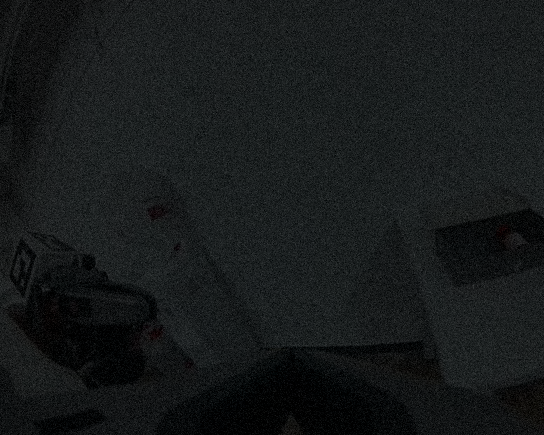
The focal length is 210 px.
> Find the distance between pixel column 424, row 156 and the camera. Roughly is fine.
54 centimetres
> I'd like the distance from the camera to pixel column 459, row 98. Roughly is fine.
45 centimetres
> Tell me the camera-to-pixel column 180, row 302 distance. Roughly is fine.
79 centimetres
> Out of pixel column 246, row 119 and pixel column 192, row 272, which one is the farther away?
pixel column 192, row 272
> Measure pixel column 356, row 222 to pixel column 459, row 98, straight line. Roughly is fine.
50 centimetres
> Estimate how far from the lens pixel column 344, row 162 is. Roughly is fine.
64 centimetres
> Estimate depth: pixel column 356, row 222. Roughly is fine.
69 centimetres
